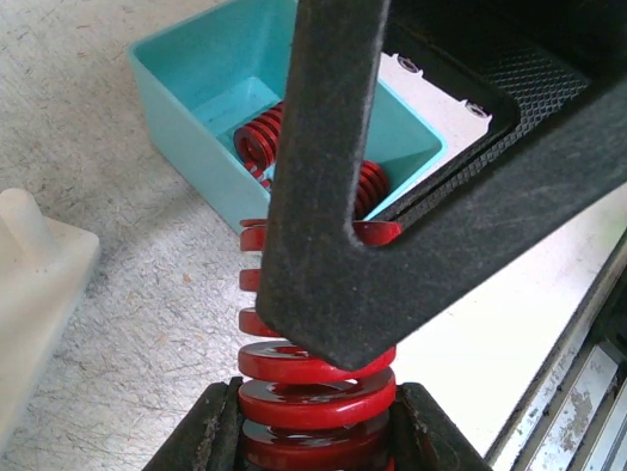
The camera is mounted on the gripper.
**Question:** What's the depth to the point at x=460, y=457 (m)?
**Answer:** 0.06 m

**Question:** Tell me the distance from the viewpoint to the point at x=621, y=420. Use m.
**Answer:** 0.30 m

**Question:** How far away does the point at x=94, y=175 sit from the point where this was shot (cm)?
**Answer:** 27 cm

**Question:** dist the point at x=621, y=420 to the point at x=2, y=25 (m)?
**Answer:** 0.48 m

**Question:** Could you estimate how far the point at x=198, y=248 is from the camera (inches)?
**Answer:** 11 in

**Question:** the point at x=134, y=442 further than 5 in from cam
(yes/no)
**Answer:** yes

